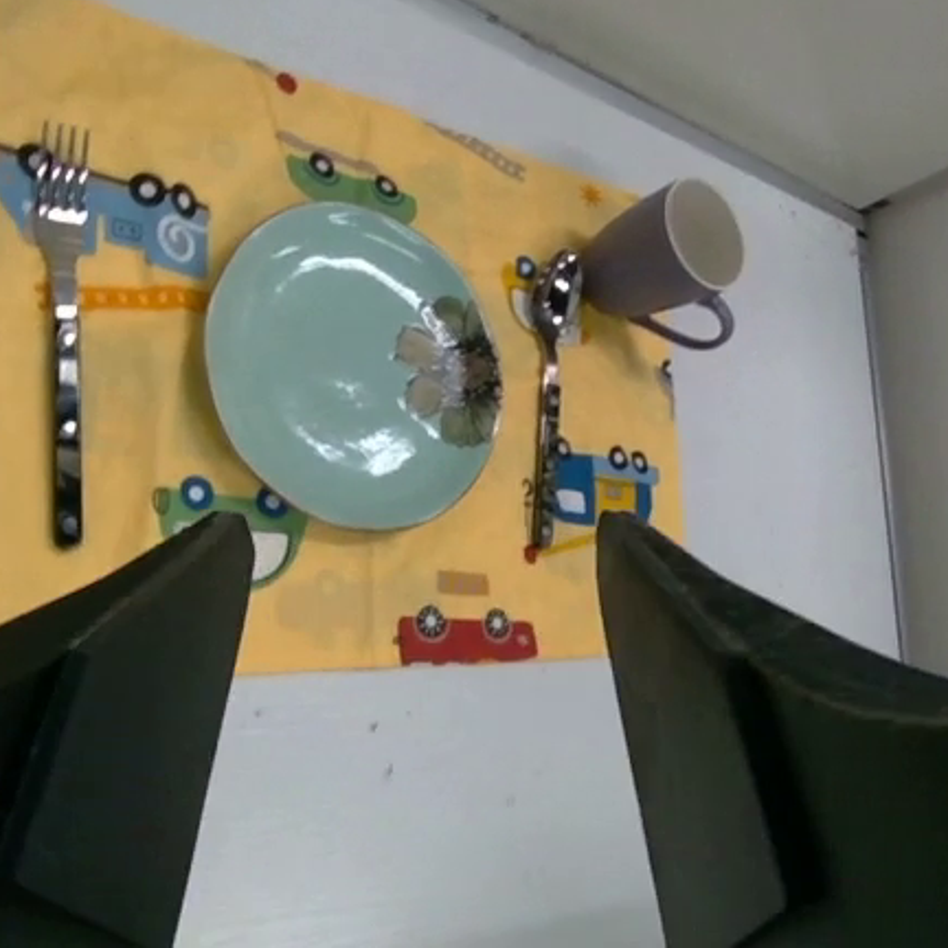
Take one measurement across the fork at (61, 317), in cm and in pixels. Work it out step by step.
True size ≈ 21.9 cm
Edge pixels: (61, 126), (61, 547)
Size in the image = 547 - 126 = 421 px
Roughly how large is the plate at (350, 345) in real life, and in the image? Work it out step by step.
True size ≈ 19.4 cm
Edge pixels: (284, 214), (418, 521)
Size in the image = √((418 - 284)² + (521 - 214)²) = 335 px
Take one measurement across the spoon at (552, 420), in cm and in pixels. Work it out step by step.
True size ≈ 19.9 cm
Edge pixels: (551, 539), (555, 256)
Size in the image = √((555 - 551)² + (539 - 256)²) = 283 px
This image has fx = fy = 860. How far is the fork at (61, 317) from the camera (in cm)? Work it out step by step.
Depth = focal length · true size / size in the image = 860 · 21.9 / 421 = 44.7 cm
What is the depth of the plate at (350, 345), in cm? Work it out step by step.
Depth = focal length · true size / size in the image = 860 · 19.4 / 335 = 49.8 cm
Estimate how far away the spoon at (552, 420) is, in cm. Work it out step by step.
Depth = focal length · true size / size in the image = 860 · 19.9 / 283 = 60.5 cm
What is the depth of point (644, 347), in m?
0.674
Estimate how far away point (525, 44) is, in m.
0.672
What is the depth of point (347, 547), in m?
0.496
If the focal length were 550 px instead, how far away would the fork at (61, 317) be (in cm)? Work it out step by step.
Depth = focal length · true size / size in the image = 550 · 21.9 / 421 = 28.6 cm
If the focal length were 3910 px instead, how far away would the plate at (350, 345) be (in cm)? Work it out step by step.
Depth = focal length · true size / size in the image = 3910 · 19.4 / 335 = 226.4 cm
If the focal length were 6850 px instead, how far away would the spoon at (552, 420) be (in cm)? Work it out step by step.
Depth = focal length · true size / size in the image = 6850 · 19.9 / 283 = 481.7 cm
